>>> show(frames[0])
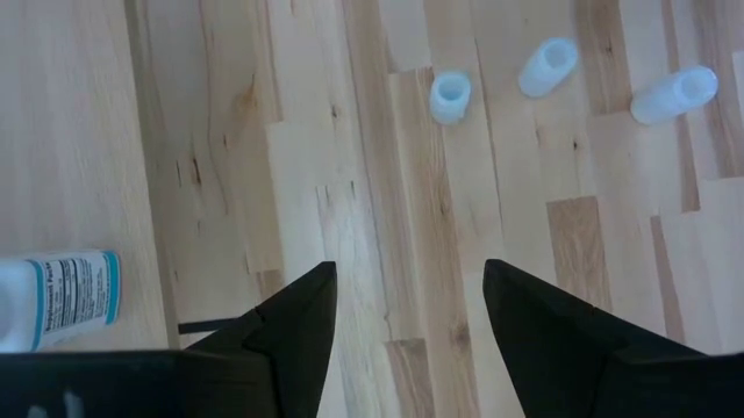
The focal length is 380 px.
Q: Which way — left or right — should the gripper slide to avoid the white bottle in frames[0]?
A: right
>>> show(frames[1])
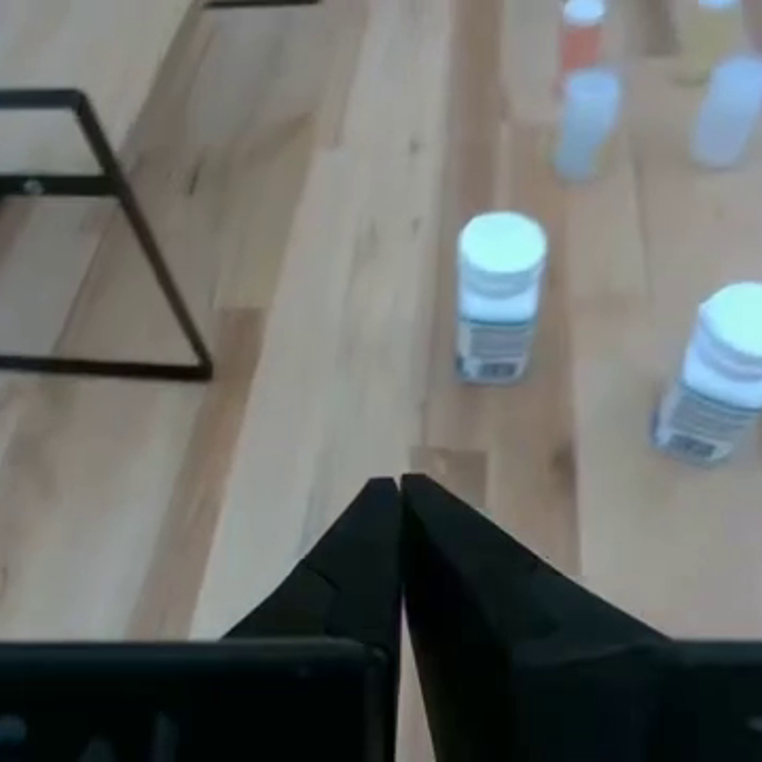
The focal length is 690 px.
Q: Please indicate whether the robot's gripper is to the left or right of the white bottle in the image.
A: left
